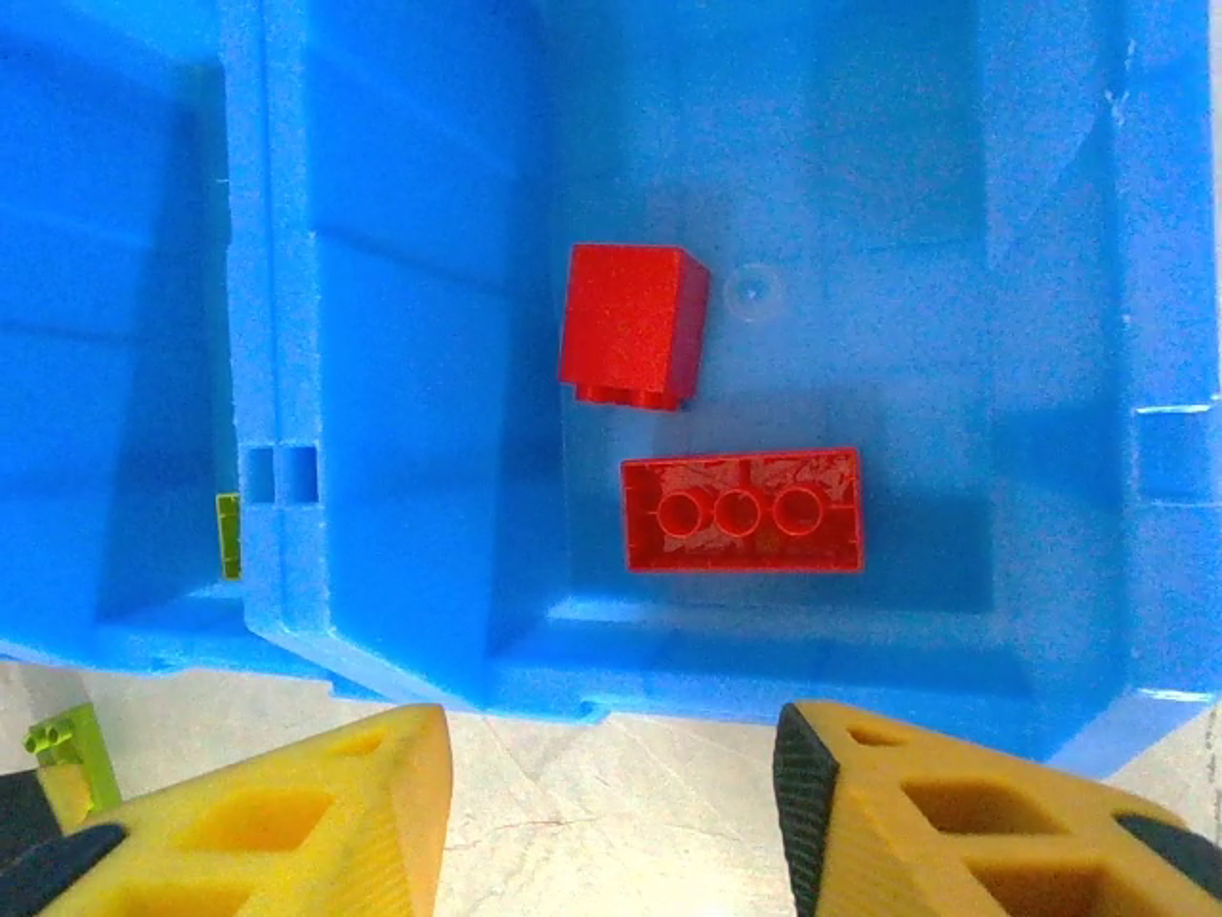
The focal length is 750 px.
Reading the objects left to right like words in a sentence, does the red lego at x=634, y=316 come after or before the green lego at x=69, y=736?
after
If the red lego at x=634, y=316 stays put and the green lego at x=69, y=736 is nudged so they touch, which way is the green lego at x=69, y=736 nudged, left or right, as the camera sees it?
right
